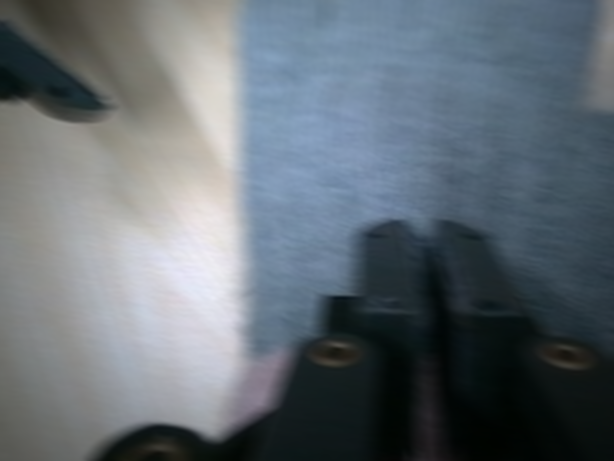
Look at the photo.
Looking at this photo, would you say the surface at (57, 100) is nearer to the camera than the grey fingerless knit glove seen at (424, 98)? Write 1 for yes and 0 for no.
0
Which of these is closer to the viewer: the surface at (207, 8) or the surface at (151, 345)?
The surface at (151, 345) is closest.
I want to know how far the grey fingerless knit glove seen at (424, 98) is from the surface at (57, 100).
About 9.5 centimeters.
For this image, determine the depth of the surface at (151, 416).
That's 16.0 centimeters.
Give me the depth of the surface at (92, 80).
Approximately 20.7 centimeters.
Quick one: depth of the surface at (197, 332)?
Roughly 16.4 centimeters from the viewpoint.
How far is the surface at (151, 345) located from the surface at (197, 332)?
The distance is about 1.4 centimeters.
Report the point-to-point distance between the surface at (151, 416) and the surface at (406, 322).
Looks like 11.3 centimeters.
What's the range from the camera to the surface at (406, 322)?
7.0 centimeters.
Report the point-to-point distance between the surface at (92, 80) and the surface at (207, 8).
About 4.9 centimeters apart.
